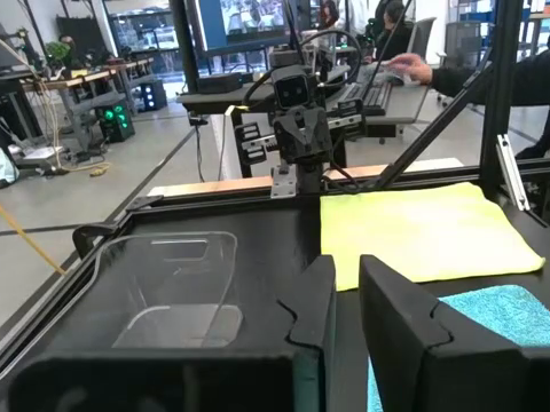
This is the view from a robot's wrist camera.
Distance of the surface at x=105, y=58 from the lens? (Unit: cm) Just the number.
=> 484.6
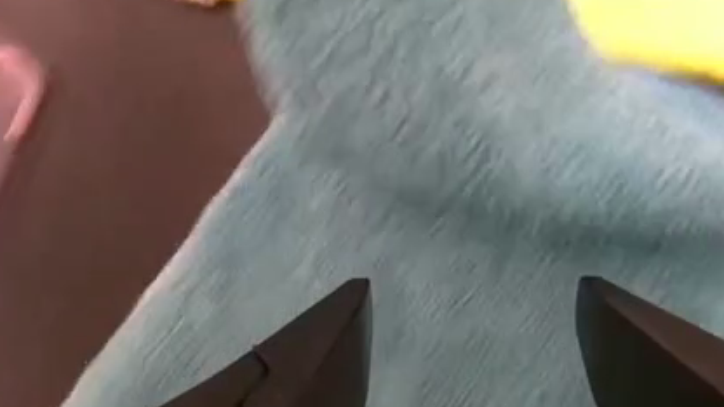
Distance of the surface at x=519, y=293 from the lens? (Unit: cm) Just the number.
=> 14.0
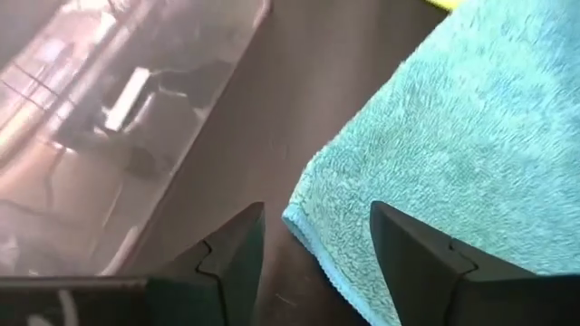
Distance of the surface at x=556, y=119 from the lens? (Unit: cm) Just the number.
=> 15.4
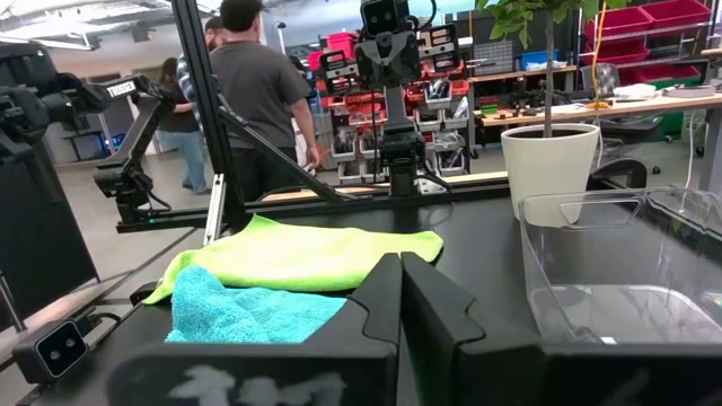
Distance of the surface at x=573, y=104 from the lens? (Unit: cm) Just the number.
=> 220.6
